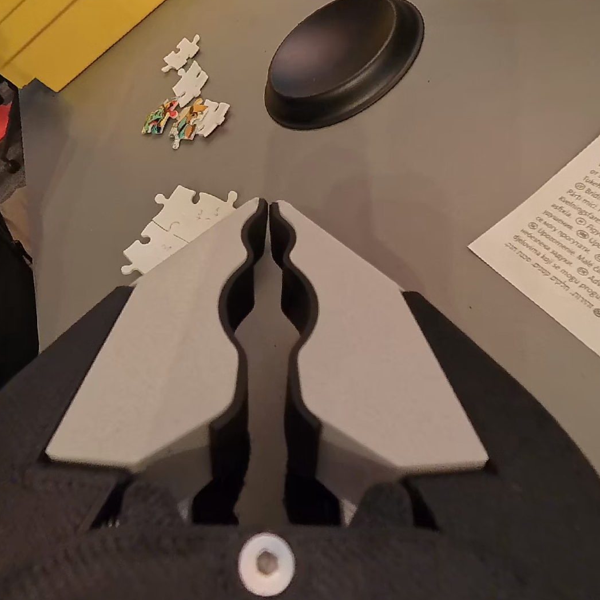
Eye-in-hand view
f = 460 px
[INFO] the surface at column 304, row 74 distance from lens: 23 cm
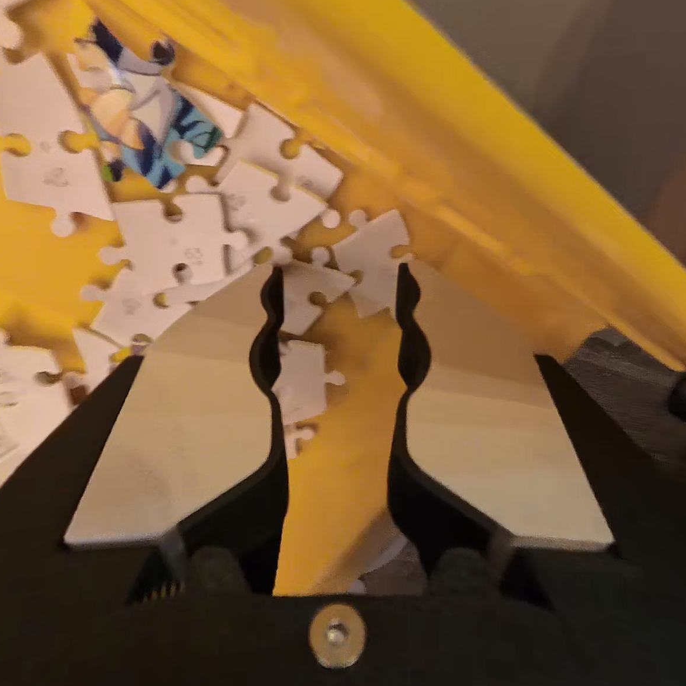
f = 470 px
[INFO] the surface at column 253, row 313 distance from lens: 10 cm
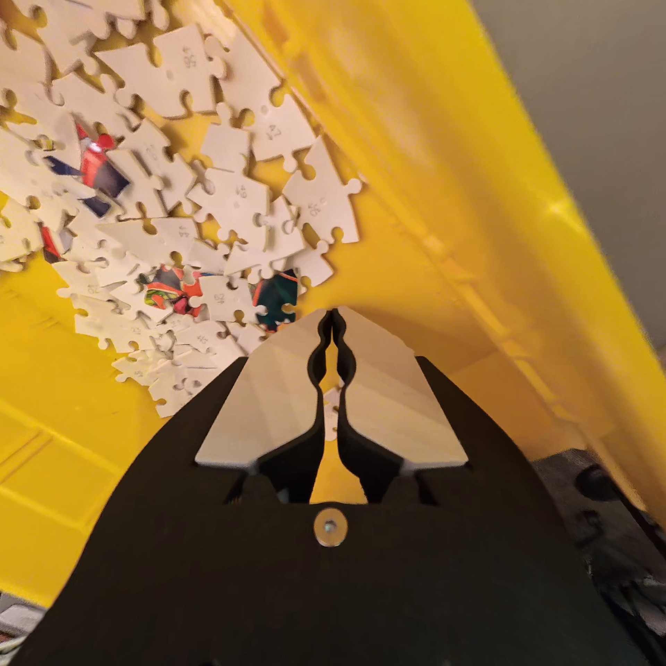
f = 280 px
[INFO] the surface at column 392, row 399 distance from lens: 8 cm
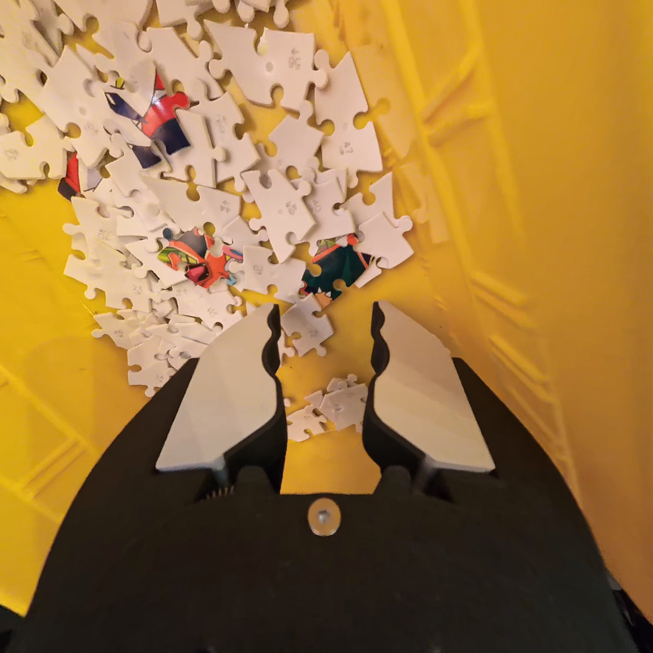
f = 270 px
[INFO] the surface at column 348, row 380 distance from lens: 16 cm
